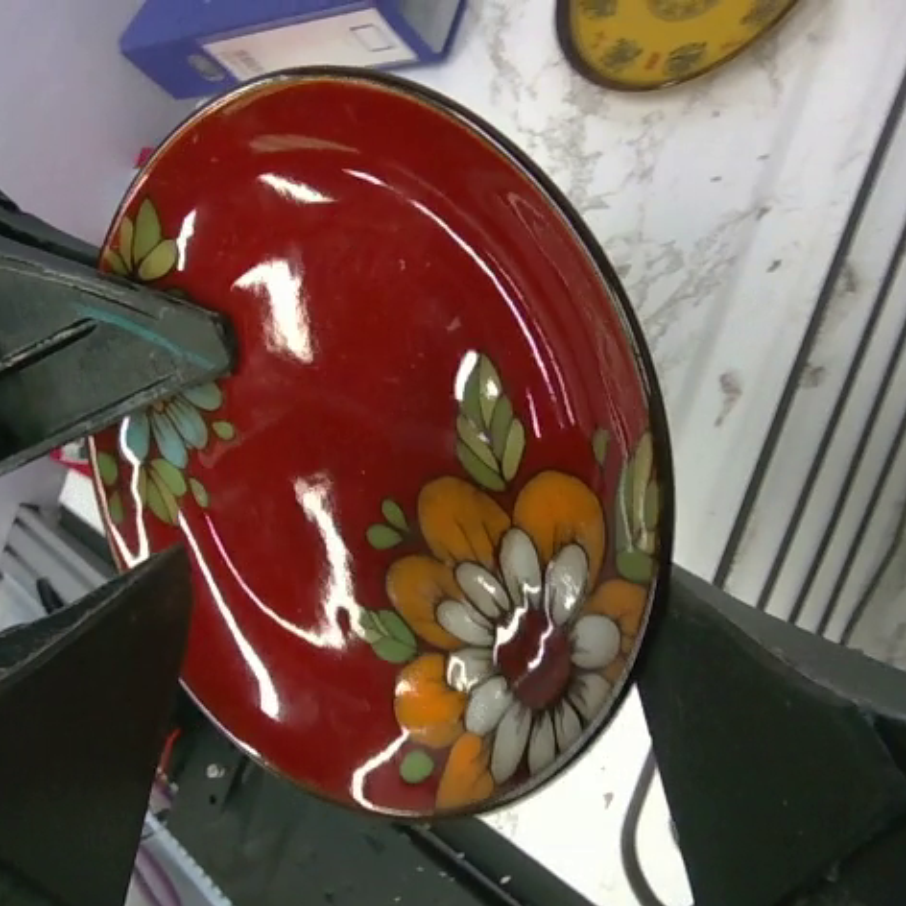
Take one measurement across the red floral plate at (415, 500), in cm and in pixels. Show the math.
Actual size ≈ 15.1 cm
Edges: (203, 110), (556, 775)
Apparent size = √((556 - 203)² + (775 - 110)²) = 753 px
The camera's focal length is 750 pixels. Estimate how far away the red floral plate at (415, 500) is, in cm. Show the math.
Distance = focal length · actual size / apparent size = 750 · 15.1 / 753 = 15.0 cm
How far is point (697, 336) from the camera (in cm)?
37.4
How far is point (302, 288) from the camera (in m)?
0.167
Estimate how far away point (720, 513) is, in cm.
35.2
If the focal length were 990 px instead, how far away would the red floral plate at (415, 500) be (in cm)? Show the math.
Distance = focal length · actual size / apparent size = 990 · 15.1 / 753 = 19.9 cm
